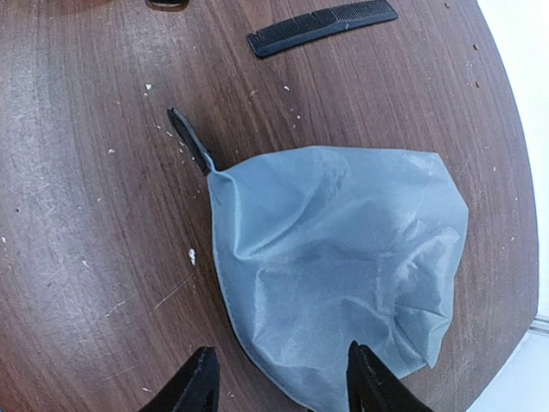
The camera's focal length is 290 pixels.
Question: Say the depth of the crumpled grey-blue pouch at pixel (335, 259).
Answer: Around 11.8 cm.

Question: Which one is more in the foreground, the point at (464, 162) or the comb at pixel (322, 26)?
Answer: The comb at pixel (322, 26).

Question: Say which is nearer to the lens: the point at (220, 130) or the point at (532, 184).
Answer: The point at (220, 130).

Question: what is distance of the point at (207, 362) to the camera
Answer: Around 8.0 cm.

